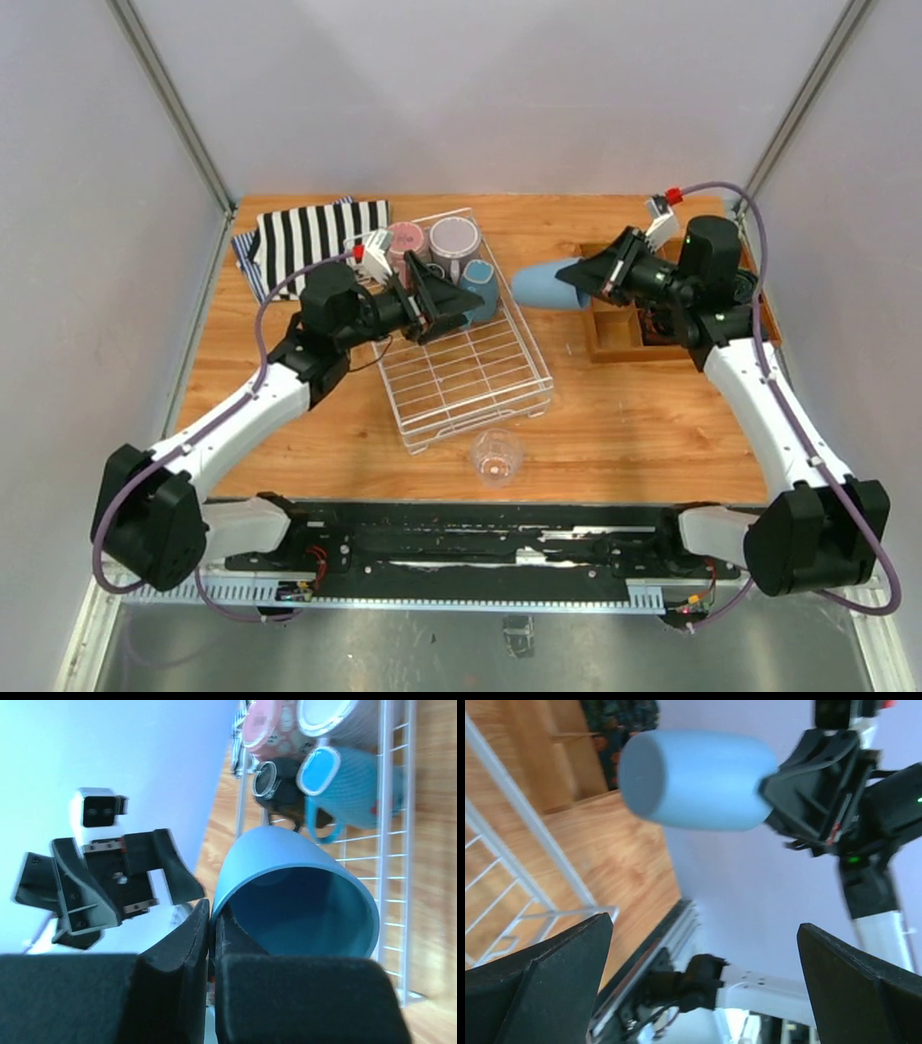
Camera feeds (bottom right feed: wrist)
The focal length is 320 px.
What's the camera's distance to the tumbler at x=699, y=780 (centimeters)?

Roughly 19.9 cm

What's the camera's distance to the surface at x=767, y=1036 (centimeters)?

Roughly 407.0 cm

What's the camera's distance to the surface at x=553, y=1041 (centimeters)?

Roughly 9.6 cm

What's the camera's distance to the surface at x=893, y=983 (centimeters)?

Roughly 7.4 cm

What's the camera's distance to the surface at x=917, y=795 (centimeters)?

Roughly 30.0 cm

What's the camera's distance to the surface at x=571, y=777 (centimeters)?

Roughly 48.3 cm

